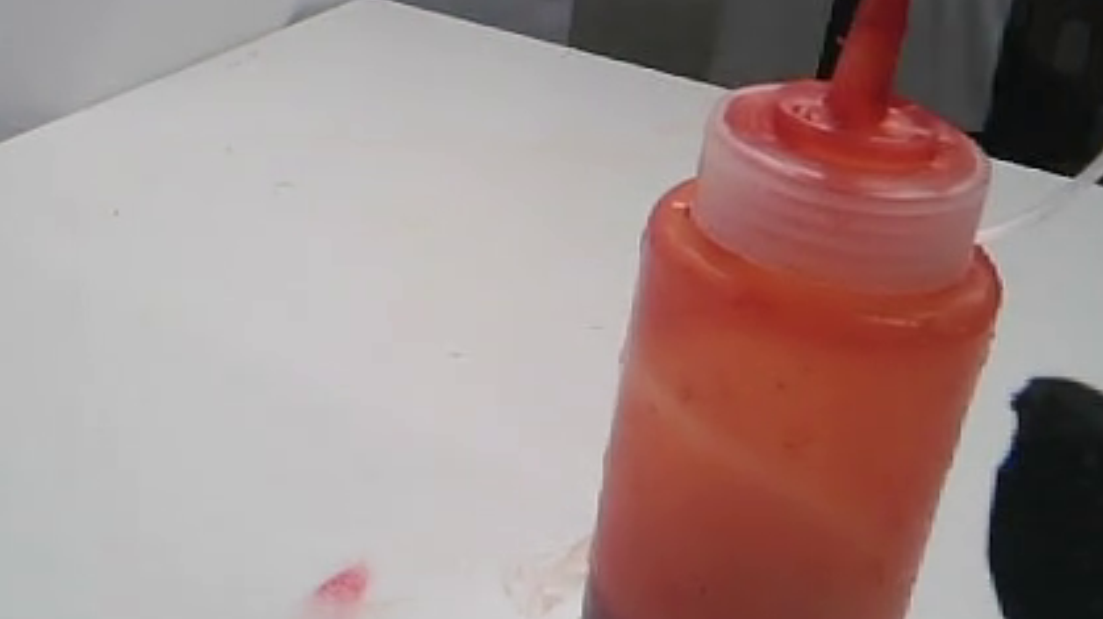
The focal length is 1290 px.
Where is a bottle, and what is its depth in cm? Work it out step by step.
Position in the image: (785, 472)
Opposite edges: (618, 379), (958, 437)
Size in pixels = √((958 − 618)² + (437 − 379)²) = 345 px
Actual size ≈ 6.9 cm
Depth = focal length × actual size ÷ size in pixels = 1290 × 6.9 ÷ 345 = 25.8 cm
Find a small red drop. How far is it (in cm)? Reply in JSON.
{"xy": [338, 591], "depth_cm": 37.9}
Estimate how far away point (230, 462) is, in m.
0.427
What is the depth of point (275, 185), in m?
0.609
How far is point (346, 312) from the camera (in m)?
0.515
